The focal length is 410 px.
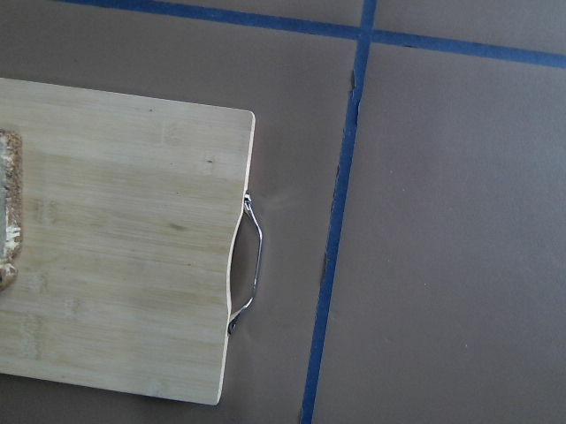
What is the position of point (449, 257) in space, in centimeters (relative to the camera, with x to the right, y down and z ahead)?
(13.8, 3.9, 33.9)

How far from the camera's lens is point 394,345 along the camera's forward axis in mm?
346

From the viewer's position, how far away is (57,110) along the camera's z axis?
1.065 ft

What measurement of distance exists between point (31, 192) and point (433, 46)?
0.34m

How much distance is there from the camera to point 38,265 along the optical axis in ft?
1.09

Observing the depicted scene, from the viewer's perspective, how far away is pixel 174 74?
0.34 metres

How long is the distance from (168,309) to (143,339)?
0.109 ft

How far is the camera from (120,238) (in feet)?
1.08

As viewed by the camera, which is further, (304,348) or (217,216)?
(304,348)

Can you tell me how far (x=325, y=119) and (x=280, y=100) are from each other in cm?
4.0

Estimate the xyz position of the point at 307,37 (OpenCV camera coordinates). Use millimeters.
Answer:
(20, -140, 330)

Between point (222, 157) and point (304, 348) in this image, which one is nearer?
point (222, 157)

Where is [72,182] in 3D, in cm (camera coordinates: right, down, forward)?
(-16.9, -2.3, 32.7)

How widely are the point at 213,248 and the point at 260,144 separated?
0.09 metres

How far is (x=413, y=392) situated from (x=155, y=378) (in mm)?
219

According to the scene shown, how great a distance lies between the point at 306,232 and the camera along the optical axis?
341 millimetres

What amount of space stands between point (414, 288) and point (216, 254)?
167 millimetres

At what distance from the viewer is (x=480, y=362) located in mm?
345

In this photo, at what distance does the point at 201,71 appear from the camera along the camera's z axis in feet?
1.10

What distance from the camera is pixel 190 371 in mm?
339
